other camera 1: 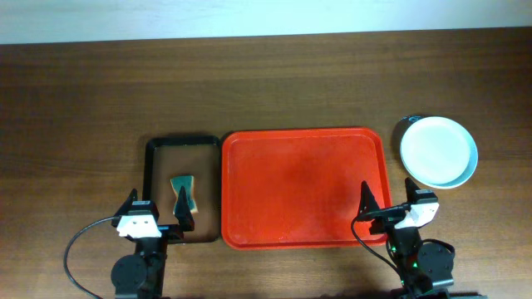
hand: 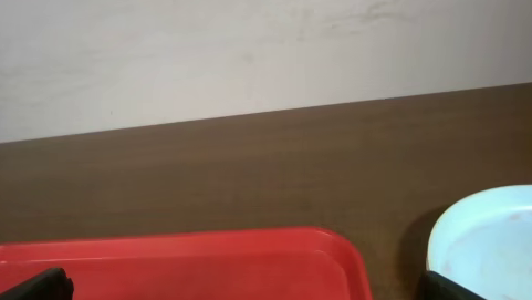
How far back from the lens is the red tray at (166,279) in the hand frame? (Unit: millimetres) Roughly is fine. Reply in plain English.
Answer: I'd estimate 319 mm.
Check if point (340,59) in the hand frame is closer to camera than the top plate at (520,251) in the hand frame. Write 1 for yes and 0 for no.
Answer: 0
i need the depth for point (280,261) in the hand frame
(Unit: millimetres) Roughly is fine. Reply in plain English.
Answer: Around 324 mm.
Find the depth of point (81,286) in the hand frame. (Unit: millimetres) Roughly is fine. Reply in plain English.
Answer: Maybe 322 mm.
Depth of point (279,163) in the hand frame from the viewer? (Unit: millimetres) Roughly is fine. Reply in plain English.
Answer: Estimated at 483 mm.
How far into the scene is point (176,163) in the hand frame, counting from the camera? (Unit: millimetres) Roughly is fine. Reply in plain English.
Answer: Close to 521 mm.
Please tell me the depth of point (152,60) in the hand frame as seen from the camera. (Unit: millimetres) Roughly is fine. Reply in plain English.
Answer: Close to 605 mm.
